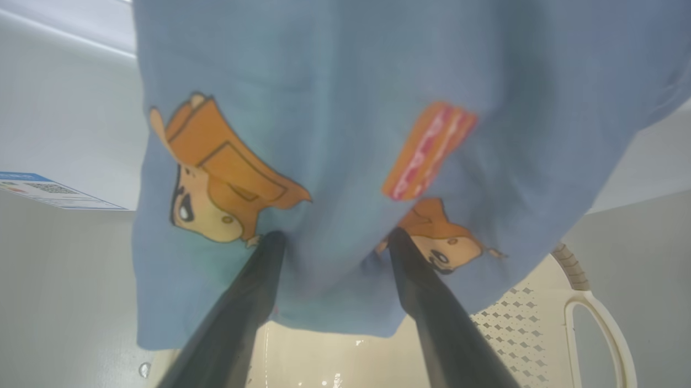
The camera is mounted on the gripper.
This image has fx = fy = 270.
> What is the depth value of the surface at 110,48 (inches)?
3.7
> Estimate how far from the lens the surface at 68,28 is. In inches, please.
3.3
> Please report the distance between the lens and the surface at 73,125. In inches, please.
5.3
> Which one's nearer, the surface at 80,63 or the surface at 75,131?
surface at 80,63
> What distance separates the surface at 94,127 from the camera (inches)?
5.3
